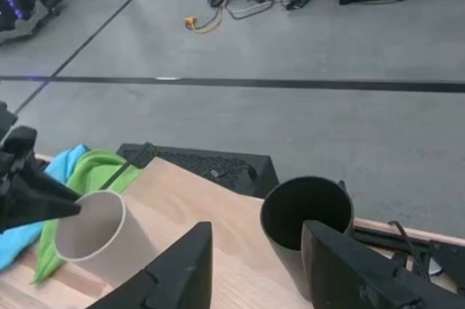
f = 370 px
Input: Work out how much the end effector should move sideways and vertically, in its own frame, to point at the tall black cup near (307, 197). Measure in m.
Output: right by 0.068 / down by 0.087
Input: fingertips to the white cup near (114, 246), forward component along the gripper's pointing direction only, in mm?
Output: 228
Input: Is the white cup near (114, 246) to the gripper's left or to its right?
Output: left
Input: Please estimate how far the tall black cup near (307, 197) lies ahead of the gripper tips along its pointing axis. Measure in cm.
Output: 21.7
